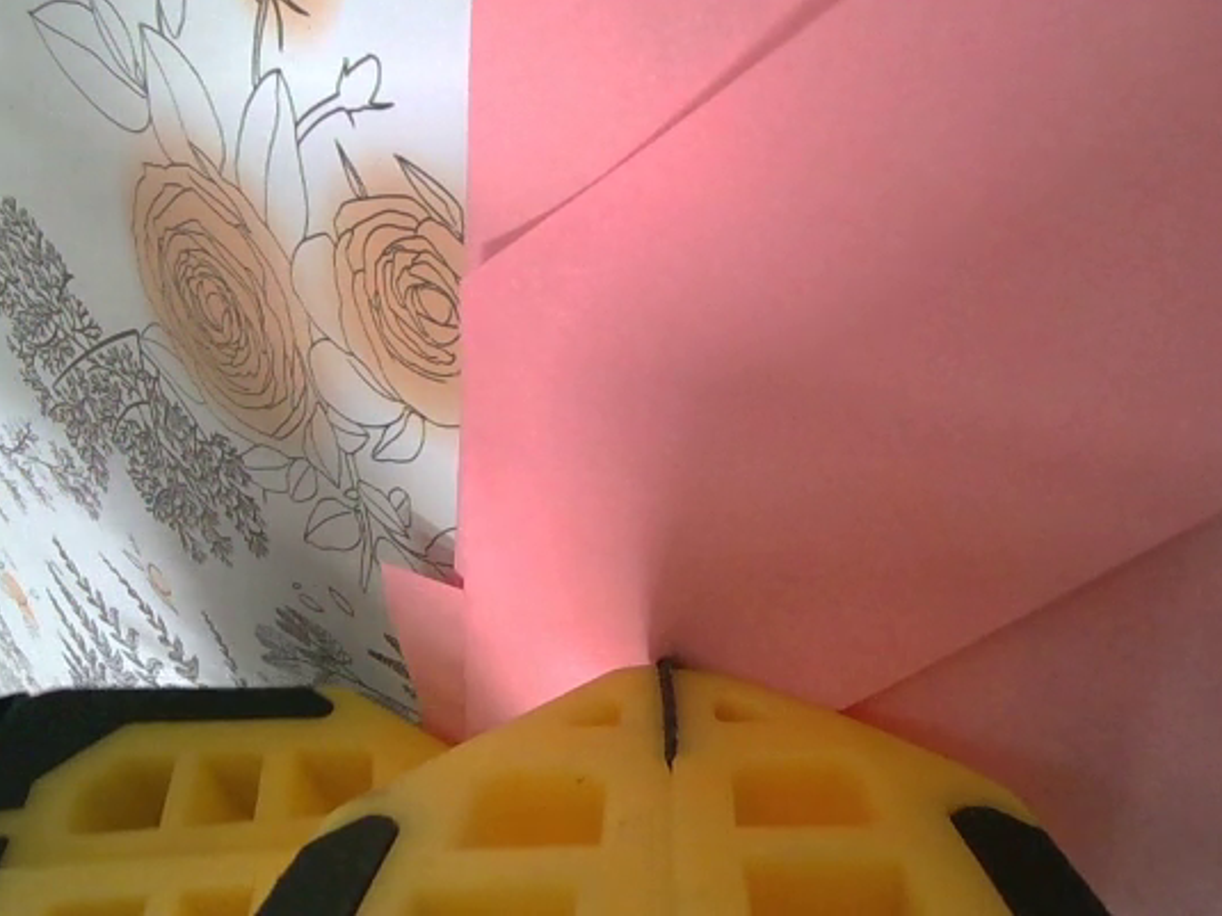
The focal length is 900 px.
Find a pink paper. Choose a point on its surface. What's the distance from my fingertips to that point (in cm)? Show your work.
Where the fingertips would meet: pixel (673, 706), depth ≈ 9.3 cm
Pink paper: pixel (1003, 277), depth ≈ 5.6 cm
Forward = object depth − fingertip depth = 5.6 − 9.3 = -3.7 cm
Right of the fingertips ≈ 2.0 cm
Down from the fingertips ≈ -4.1 cm
Total distance = √(forward² + right² + down²) = √((-3.7)² + 2.0² + (-4.1)²) = 5.9 cm
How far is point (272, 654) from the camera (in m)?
0.159
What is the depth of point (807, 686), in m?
0.080
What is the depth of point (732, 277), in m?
0.067
